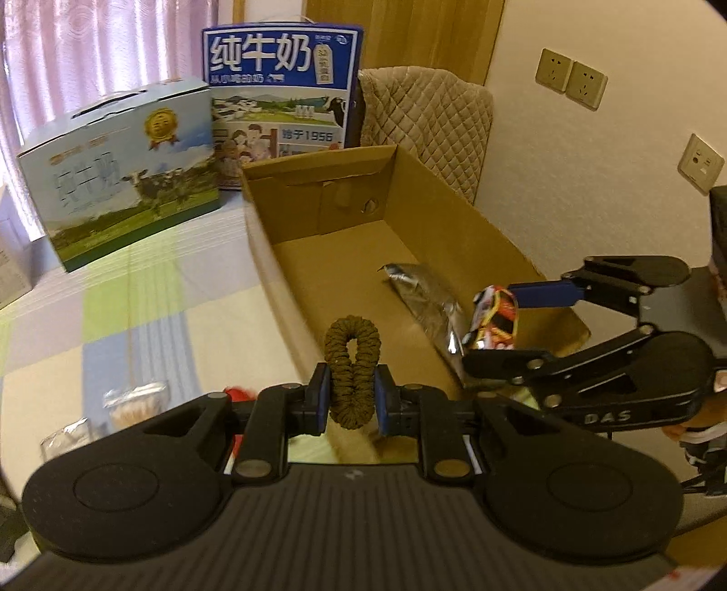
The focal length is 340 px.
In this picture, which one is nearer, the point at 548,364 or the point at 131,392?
the point at 548,364

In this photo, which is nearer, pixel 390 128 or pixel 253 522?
pixel 253 522

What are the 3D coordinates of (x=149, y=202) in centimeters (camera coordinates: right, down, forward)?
(-28.8, -12.3, 40.6)

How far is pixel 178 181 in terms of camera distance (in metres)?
0.417

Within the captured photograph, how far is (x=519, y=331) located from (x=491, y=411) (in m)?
0.264

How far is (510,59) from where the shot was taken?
616 mm

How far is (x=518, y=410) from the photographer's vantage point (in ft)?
0.272

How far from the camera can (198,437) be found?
0.220ft

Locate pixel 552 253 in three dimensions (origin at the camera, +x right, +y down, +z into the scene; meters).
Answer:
(0.491, -0.087, 0.733)

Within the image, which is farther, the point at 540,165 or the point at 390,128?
the point at 540,165

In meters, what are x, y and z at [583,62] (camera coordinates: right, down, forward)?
(0.483, -0.476, 0.467)

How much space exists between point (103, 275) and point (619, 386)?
539 mm

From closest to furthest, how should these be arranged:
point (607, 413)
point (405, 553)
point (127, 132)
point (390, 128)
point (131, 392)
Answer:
point (405, 553) < point (607, 413) < point (131, 392) < point (127, 132) < point (390, 128)

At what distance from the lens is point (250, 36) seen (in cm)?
34.7

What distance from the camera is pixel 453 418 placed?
80 millimetres

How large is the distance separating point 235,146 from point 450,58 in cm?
51.6

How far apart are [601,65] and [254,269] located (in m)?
0.767

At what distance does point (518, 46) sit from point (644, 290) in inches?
29.77

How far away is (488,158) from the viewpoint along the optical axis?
806 millimetres

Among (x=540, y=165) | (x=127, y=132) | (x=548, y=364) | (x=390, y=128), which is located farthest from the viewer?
(x=540, y=165)

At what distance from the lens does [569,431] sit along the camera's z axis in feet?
0.212

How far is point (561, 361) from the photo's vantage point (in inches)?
5.29

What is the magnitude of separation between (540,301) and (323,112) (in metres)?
0.385
